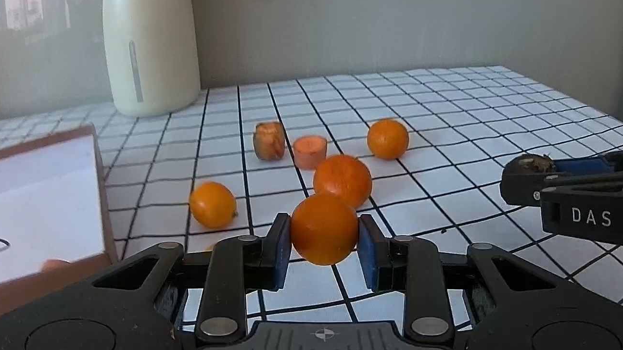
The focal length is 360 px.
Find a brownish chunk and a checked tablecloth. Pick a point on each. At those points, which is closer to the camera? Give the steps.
Brownish chunk: at (269, 140), depth ≈ 32.3 cm
Checked tablecloth: at (469, 131), depth ≈ 39.0 cm
Depths: 32.3 < 39.0
Closer: brownish chunk
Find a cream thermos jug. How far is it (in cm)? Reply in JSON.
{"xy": [150, 16], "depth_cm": 39.4}
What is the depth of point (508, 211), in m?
0.254
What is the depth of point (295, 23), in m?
0.560
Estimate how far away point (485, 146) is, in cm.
35.7
